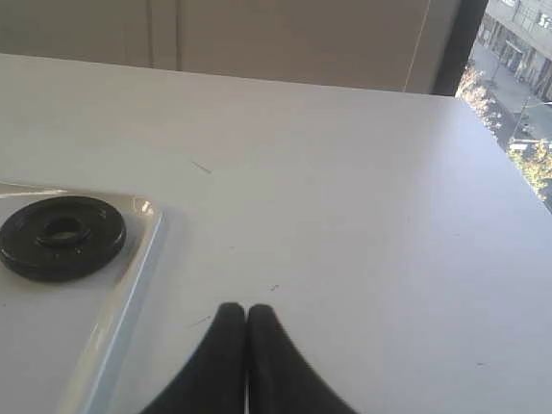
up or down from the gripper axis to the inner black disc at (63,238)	down
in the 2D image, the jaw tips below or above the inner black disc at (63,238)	below
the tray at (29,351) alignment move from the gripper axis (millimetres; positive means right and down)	[-128, 110]
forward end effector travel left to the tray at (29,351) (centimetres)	14.4
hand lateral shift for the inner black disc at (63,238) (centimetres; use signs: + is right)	-13.0
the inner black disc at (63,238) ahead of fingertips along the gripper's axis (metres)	0.223
